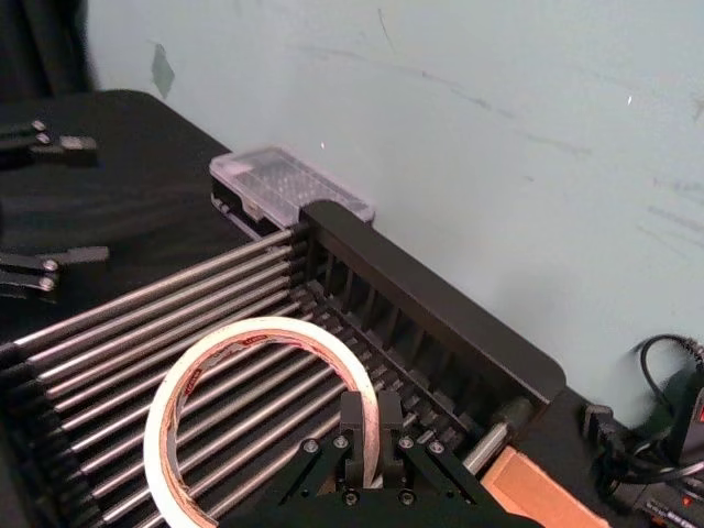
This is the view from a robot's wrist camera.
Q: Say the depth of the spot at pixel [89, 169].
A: 493 millimeters
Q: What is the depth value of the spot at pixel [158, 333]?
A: 297 millimeters
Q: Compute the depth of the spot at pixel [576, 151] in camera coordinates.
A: 269 millimeters
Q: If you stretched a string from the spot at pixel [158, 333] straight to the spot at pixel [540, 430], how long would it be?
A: 280 millimeters
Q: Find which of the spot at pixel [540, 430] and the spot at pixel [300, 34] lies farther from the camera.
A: The spot at pixel [300, 34]
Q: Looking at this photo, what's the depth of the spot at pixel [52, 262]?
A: 219 millimeters
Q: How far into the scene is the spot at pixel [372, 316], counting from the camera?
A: 322 millimeters
